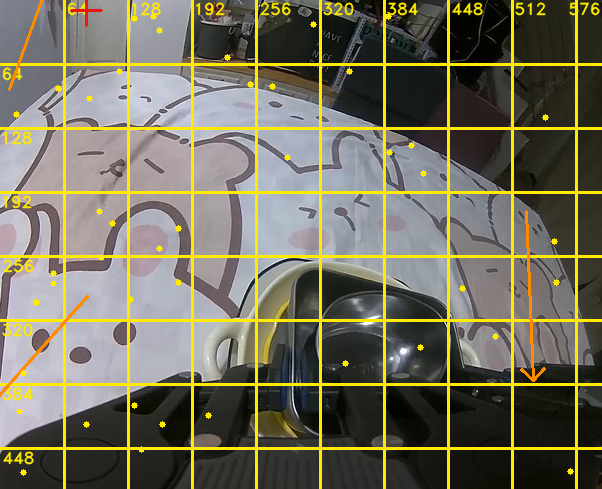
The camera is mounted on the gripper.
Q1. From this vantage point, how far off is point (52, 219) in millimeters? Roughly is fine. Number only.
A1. 254

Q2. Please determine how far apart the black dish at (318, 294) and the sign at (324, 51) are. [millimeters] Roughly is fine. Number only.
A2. 2038

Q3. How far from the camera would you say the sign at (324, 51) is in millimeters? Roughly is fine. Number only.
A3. 1744

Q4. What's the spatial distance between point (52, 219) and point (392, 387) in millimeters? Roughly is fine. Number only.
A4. 348

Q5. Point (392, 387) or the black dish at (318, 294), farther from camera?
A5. black dish at (318, 294)

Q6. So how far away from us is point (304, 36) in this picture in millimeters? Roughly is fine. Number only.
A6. 1672

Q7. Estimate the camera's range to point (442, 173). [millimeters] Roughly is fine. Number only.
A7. 562

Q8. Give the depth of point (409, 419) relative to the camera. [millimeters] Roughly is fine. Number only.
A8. 69

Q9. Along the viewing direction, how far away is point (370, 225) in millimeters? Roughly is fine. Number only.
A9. 392

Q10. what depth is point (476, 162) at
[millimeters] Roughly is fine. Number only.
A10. 2051

